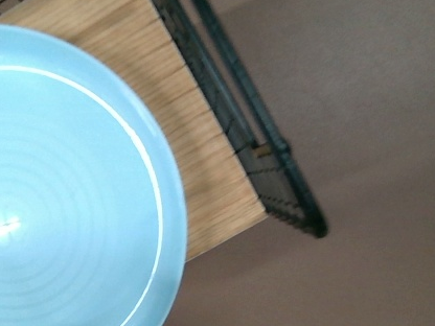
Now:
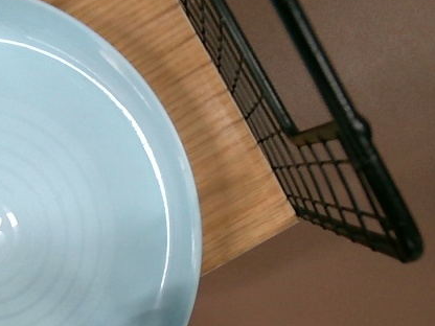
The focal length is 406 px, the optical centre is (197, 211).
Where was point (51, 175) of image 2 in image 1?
[67, 177]
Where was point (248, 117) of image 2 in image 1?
[227, 132]
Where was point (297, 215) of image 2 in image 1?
[267, 211]
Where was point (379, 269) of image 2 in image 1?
[355, 265]
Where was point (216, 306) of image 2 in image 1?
[208, 297]
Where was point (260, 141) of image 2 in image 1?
[236, 151]
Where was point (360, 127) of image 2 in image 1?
[282, 146]
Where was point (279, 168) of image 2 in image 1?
[250, 173]
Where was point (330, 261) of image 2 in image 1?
[311, 258]
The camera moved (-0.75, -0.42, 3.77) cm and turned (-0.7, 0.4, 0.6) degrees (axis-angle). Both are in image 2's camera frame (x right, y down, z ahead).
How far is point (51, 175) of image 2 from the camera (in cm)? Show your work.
Match in image 1: (67, 177)
Lens distortion: small
Corrected for the turn = (67, 177) rotated by (0.7, -0.4, -0.6) degrees = (63, 173)
Parallax in x = 63 - 51 = 12 px
Pixels from centre = 63 - 197 = -134 px
Depth = (focal length * move right - pixels from centre * move ahead) / parallax = (406 * (-0.75) - (-134) * 3.77) / 12 = (-304.5 - (-505.18)) / 12 = 200.68 / 12 = 16.7 cm
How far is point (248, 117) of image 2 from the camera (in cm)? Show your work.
Match in image 1: (227, 132)
Lens distortion: small
Corrected for the turn = (227, 132) rotated by (0.7, -0.4, -0.6) degrees = (223, 127)
Parallax in x = 223 - 248 = -25 px
Pixels from centre = 223 - 197 = 26 px
Depth = (focal length * move right - pixels from centre * move ahead) / parallax = (406 * (-0.75) - 26 * 3.77) / (-25) = (-304.5 - 98.02) / (-25) = -402.52 / (-25) = 16.1 cm
